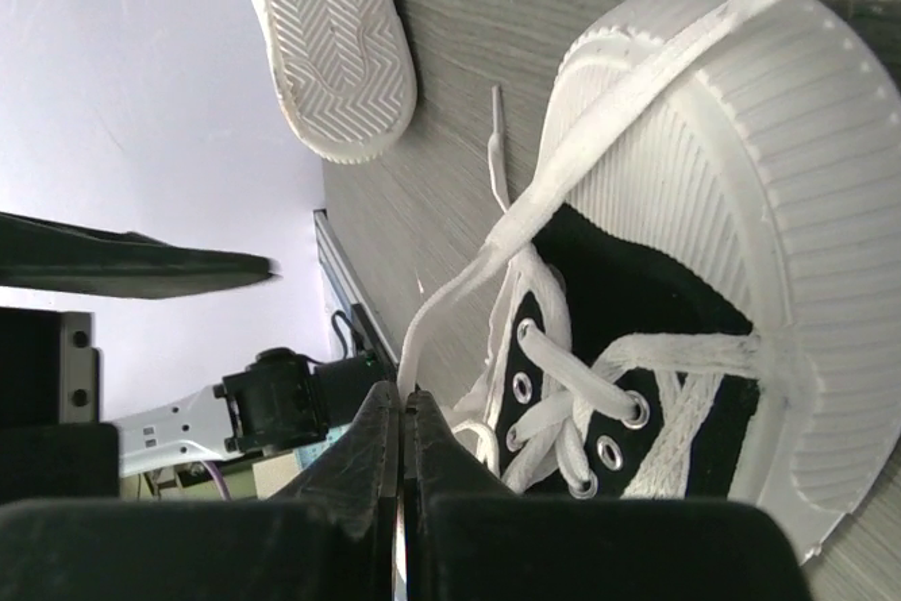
If you kept only the pixel columns with index above width / 2, would the shoe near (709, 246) still be visible? Format: JSON

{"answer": "yes"}

If the gripper moves left in the camera's view, relative to the shoe is it heading away from it or toward it? Format: JSON

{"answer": "away from it"}

To centre the white ribbed sole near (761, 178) by trimming the frame, which side should I trim, right or left? Format: JSON

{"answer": "left"}

If a conveyor moved the white ribbed sole sideways until it reached the gripper, would it carry the white ribbed sole right or left in the camera image? Format: JSON

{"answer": "left"}

